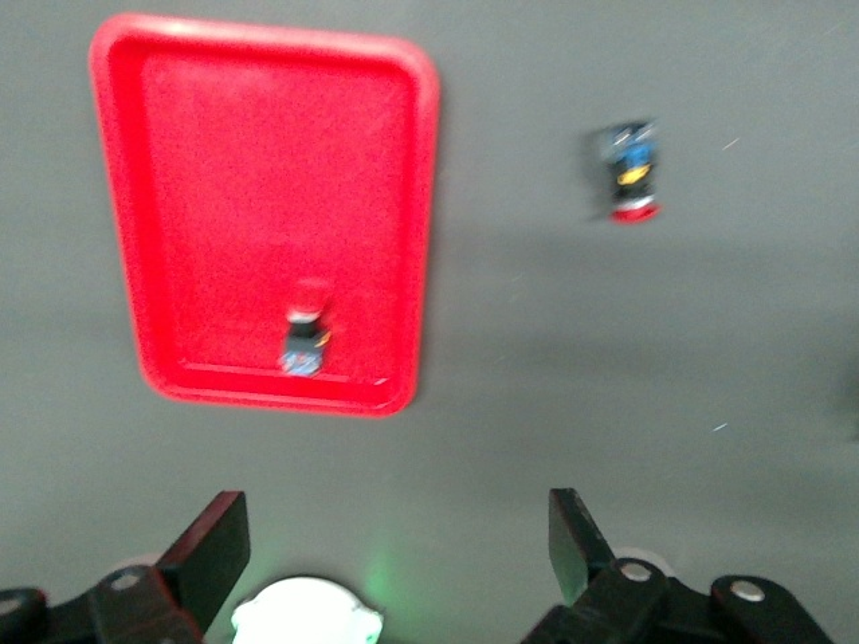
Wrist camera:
Compared with the jaws, the red tray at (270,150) is off to the left.
Seen from the hand camera, aiming at the red tray calls for a shift up.
Counting only the direction the gripper points, the red tray is ahead of the jaw tips by 29.2 cm.
